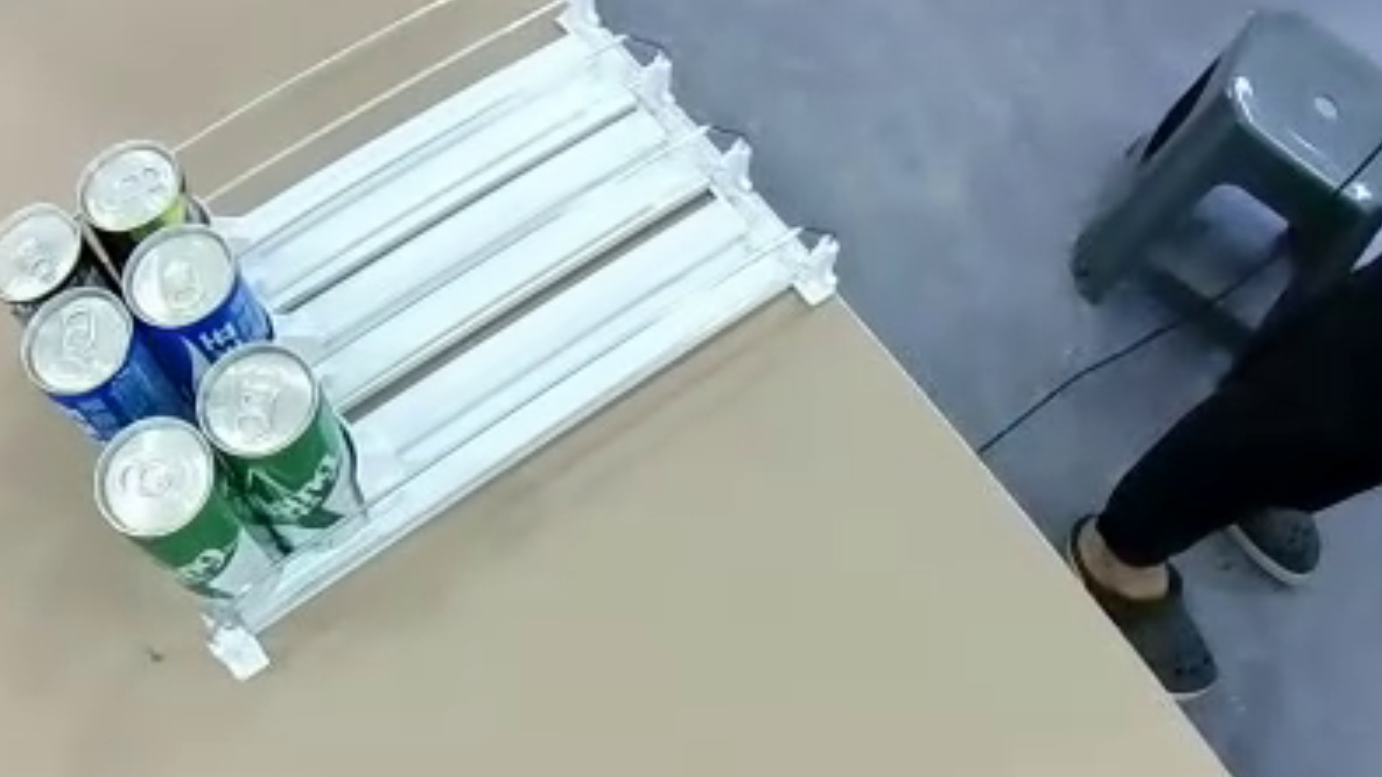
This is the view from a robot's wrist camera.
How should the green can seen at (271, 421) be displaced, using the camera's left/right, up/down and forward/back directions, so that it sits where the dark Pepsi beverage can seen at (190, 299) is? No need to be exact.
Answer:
Left: 2 in / up: 2 in / forward: 1 in.
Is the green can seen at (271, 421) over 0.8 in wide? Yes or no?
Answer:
Yes.
